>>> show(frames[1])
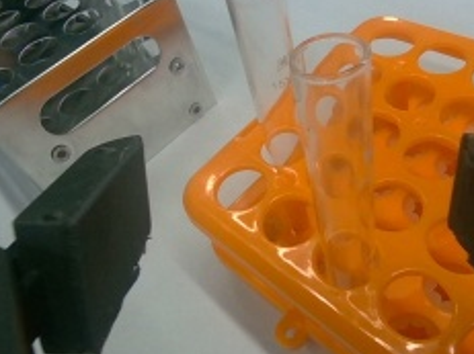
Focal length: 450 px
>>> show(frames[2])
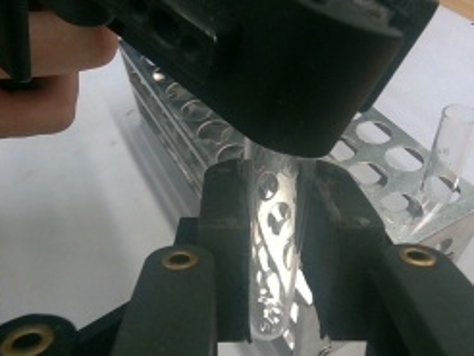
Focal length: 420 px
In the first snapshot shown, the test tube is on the right.
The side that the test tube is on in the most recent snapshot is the right.
